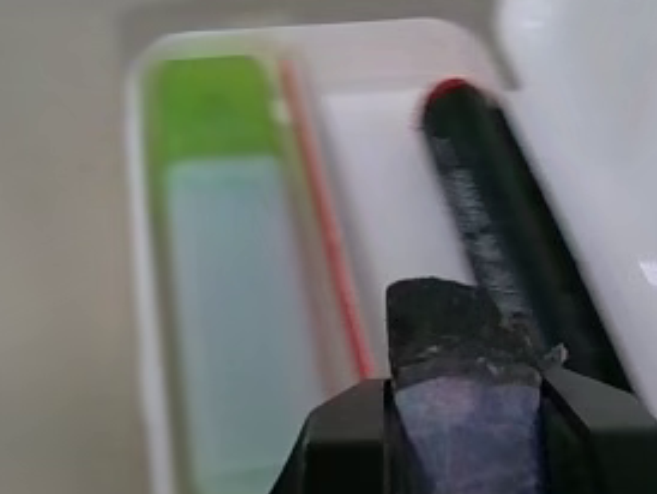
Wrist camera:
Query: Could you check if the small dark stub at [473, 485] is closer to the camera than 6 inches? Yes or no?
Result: yes
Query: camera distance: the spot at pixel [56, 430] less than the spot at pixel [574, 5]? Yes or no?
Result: yes
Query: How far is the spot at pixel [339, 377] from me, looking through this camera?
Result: 6.7 inches
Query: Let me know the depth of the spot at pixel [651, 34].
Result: 7.5 inches
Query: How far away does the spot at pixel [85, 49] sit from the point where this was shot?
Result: 9.3 inches
